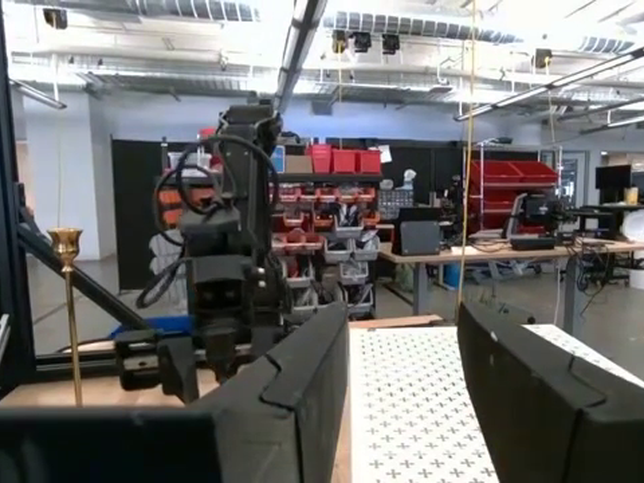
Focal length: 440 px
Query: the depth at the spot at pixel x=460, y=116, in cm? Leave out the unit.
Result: 475.8
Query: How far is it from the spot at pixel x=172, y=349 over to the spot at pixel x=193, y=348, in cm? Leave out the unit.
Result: 2.7
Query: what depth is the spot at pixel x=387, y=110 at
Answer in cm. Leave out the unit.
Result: 486.9
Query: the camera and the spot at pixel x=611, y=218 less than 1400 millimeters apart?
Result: no
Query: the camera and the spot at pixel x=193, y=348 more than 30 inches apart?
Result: no
